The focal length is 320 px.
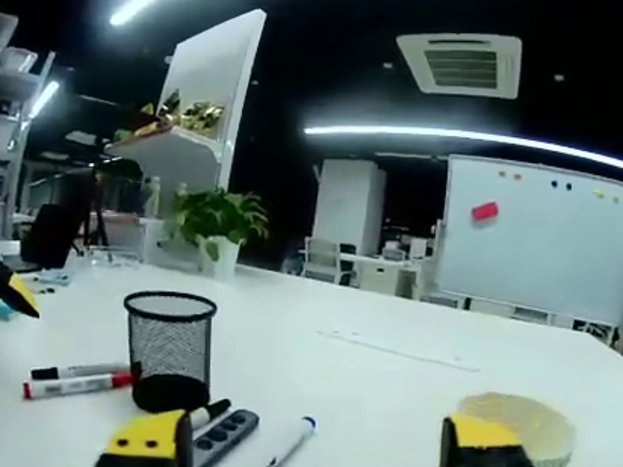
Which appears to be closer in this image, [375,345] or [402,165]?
[375,345]

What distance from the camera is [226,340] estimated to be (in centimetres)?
45.5

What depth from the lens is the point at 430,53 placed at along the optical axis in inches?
81.93

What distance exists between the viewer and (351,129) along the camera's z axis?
418.2 centimetres

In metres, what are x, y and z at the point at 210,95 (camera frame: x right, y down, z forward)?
(-0.503, -0.702, 1.448)

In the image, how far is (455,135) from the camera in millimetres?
3604

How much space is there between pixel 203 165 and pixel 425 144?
13.911 feet

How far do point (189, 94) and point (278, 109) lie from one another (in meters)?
2.641

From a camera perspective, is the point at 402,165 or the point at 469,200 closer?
the point at 469,200

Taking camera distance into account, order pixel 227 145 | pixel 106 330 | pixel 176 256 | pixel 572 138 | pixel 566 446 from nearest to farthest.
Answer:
pixel 566 446, pixel 106 330, pixel 176 256, pixel 227 145, pixel 572 138

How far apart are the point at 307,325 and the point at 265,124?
4.353 metres

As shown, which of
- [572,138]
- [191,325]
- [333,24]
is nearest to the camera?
[191,325]

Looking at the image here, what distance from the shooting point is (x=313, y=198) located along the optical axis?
6.155 meters

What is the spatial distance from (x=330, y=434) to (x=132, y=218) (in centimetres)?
113.9

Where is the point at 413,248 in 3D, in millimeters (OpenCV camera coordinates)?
(1760, 241, 5311)

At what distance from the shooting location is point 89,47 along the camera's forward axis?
242.8 cm

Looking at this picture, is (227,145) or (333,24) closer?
(227,145)

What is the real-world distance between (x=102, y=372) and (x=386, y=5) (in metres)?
2.535

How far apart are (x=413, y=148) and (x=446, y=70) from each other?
2.871 m

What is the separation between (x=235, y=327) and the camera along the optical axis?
1.757 ft

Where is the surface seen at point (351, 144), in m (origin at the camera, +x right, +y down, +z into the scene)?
(0.696, -1.586, 5.461)

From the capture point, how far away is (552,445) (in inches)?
3.78

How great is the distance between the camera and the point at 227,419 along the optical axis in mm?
226
